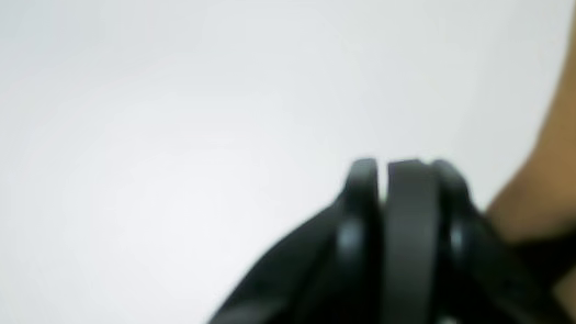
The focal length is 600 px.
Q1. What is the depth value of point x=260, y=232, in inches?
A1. 5.4 inches

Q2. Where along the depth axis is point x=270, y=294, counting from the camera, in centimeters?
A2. 8.3 centimeters

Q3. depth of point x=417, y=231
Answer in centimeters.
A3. 9.4 centimeters

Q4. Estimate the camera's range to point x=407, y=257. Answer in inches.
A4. 3.7 inches

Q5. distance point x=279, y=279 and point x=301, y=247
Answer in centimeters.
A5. 0.8 centimeters

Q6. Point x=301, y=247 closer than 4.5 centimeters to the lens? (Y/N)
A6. N

